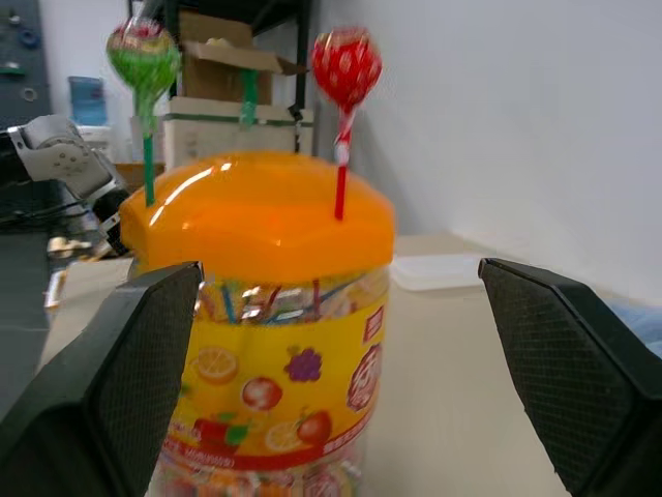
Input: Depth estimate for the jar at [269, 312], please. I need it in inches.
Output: 6.6 inches
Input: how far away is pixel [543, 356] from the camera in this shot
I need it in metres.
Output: 0.075 metres
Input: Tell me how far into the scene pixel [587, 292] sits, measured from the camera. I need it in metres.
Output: 0.073 metres
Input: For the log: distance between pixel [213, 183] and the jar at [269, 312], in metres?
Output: 0.061 metres
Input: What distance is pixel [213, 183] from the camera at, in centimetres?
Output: 17.8 centimetres
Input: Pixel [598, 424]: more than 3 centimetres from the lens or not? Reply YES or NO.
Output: YES
